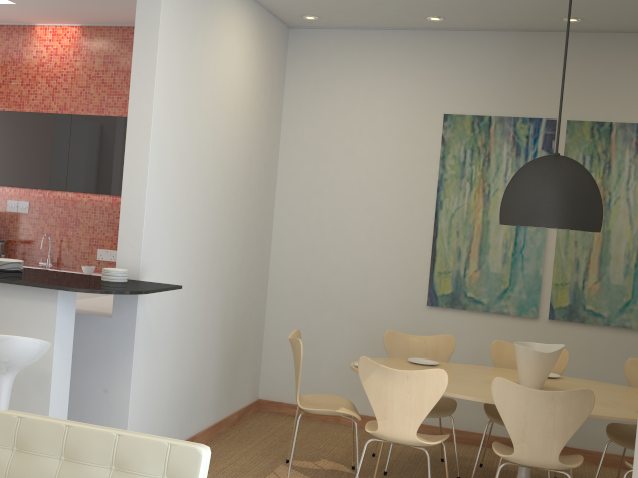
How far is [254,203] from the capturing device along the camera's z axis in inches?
270

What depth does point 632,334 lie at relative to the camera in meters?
6.72

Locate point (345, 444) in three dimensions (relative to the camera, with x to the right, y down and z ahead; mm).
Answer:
(188, 1517, 6619)

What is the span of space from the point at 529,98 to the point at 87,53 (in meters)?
3.82

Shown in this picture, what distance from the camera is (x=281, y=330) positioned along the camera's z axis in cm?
738

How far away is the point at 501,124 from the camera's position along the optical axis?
692 centimetres

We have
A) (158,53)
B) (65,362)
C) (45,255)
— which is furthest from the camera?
(45,255)

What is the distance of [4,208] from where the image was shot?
8031 millimetres

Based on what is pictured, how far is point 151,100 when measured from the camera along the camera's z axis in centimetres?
497

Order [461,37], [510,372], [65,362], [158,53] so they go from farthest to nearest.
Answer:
[461,37] → [510,372] → [158,53] → [65,362]

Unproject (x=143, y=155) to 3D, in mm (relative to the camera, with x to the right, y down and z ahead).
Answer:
(-998, -477, 4984)

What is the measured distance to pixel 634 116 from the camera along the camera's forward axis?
6.71m

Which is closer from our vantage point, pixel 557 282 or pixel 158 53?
pixel 158 53

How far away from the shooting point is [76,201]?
25.7ft

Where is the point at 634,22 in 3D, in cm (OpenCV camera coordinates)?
(220, -152, 644)

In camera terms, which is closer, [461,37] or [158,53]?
[158,53]

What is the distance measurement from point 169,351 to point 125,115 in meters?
2.95

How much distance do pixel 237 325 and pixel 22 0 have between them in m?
3.14

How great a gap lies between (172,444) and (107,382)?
2.43m

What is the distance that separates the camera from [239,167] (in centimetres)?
646

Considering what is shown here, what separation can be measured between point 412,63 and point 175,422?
133 inches

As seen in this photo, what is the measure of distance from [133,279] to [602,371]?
145 inches
